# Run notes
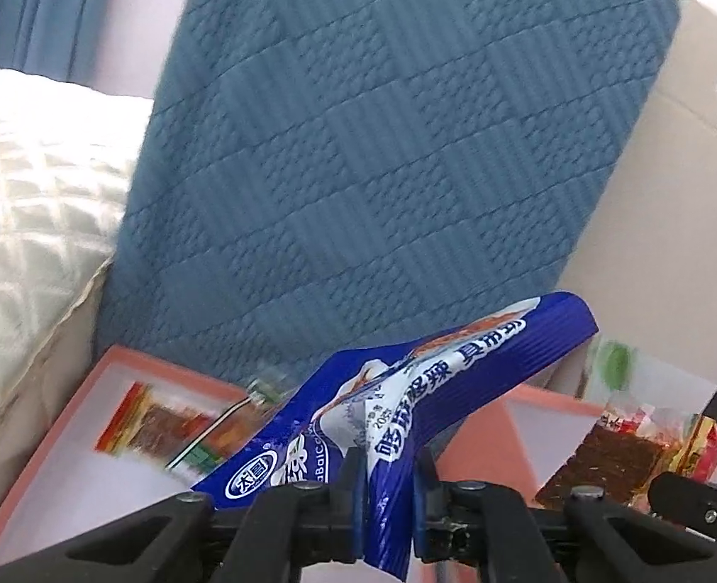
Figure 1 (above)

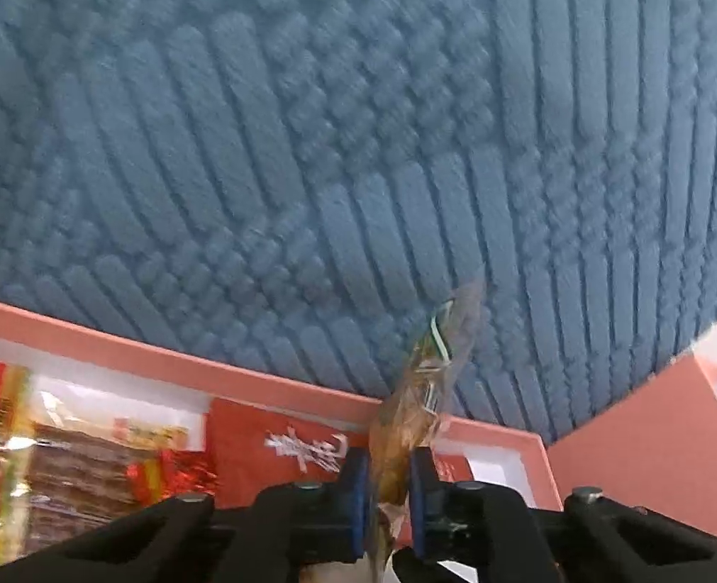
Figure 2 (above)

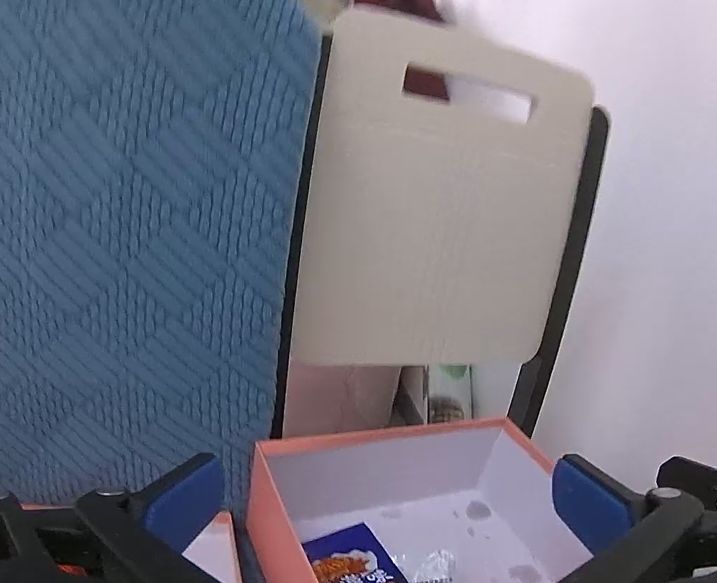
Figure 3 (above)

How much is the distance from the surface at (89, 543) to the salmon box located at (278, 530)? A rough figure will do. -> ~14 inches
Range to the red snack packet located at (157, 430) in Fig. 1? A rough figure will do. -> ~16 inches
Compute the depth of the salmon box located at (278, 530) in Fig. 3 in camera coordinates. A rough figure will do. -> ~16 inches
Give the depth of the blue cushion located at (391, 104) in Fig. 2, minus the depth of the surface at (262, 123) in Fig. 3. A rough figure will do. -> -8 inches
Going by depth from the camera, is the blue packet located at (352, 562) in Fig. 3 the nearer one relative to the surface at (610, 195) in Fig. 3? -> yes
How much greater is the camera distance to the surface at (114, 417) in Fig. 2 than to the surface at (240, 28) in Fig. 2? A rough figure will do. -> ~2 inches
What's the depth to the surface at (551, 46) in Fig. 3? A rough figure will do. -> ~34 inches
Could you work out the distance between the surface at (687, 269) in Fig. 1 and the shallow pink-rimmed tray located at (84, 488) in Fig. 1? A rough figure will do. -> ~23 inches
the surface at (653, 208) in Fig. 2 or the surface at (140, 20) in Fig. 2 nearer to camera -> the surface at (140, 20) in Fig. 2
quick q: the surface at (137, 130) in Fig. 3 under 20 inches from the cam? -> yes
